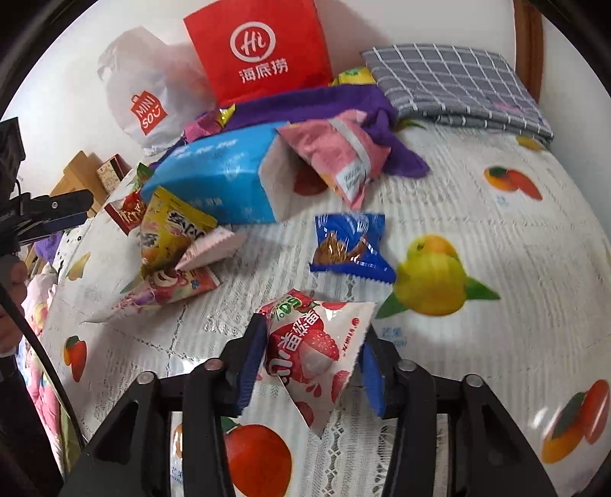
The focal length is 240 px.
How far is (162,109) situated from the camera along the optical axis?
1.115 feet

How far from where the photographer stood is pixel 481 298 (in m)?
0.121

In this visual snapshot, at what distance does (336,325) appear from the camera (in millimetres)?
103

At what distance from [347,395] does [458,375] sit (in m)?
0.063

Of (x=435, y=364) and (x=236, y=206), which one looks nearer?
(x=435, y=364)

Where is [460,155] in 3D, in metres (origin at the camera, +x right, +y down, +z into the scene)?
(0.169, -0.118, 0.207)

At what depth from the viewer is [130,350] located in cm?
14.9

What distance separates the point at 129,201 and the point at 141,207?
1.8 centimetres

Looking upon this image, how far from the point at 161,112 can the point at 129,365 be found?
474 mm

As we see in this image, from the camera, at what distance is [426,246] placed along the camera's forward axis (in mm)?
153

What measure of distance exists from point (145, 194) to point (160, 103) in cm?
31.7

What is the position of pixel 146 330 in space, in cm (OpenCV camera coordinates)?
(-13.9, 5.9, 15.7)

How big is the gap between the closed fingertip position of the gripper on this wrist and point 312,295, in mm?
24

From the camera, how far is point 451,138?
0.230 m

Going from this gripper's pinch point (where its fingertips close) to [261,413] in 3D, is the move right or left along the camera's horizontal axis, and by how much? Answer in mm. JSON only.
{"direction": "left", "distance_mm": 29}

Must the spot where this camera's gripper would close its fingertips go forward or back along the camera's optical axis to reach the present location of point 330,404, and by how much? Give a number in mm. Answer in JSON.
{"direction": "back", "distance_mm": 40}

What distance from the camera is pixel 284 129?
0.570 ft

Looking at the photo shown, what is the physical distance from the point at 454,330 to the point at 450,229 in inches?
3.13

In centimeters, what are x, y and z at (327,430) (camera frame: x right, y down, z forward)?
(0.9, 9.0, 10.1)

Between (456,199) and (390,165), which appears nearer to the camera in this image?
(456,199)

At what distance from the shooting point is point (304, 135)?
0.570 feet

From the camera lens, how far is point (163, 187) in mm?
186

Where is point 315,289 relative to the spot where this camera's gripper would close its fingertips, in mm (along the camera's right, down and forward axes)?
(2, -18, 22)

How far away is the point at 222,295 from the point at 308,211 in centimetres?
9.8

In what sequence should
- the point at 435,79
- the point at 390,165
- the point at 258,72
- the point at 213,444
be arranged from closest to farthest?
the point at 213,444 < the point at 390,165 < the point at 435,79 < the point at 258,72

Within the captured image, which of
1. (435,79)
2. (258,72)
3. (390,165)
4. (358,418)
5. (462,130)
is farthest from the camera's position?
(258,72)

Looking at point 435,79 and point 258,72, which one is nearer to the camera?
point 435,79
